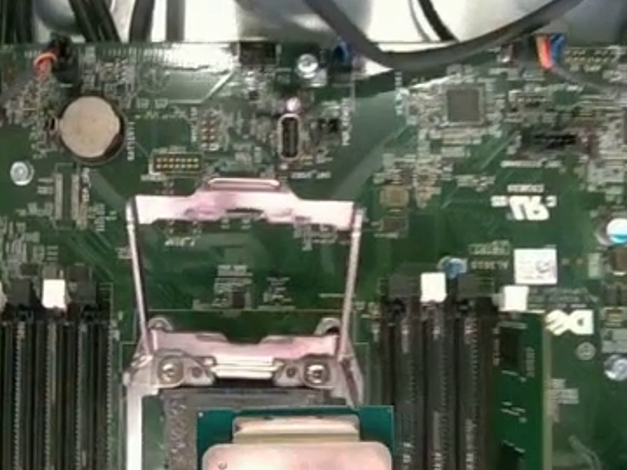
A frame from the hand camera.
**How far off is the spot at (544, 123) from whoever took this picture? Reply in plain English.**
That's 9 in.

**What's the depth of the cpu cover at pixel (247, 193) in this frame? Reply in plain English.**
That's 9 in.

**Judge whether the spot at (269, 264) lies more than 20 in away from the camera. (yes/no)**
no

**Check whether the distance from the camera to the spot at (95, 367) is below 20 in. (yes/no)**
yes

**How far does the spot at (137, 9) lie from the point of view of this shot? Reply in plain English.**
Close to 10 in.

